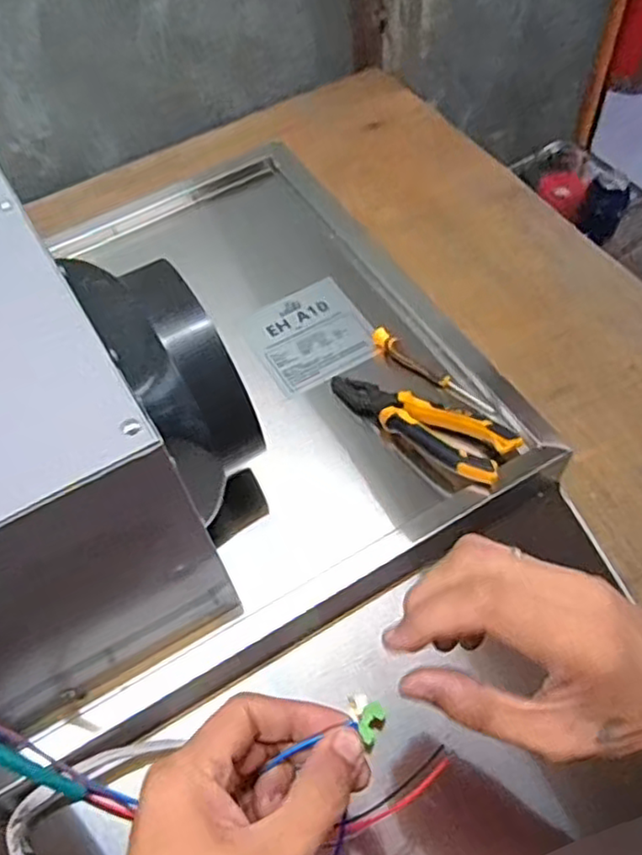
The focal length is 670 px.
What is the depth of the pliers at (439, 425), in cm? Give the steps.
Opposite edges: (335, 377), (499, 472)
True size across the view ≈ 15.4 cm
Apparent size = √((499 - 335)² + (472 - 377)²) = 190 px
Distance = focal length · true size / apparent size = 670 · 15.4 / 190 = 54.3 cm
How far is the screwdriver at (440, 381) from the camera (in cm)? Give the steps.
Opposite edges: (372, 330), (493, 417)
True size across the view ≈ 12.9 cm
Apparent size = √((493 - 372)² + (417 - 330)²) = 149 px
Distance = focal length · true size / apparent size = 670 · 12.9 / 149 = 58.0 cm
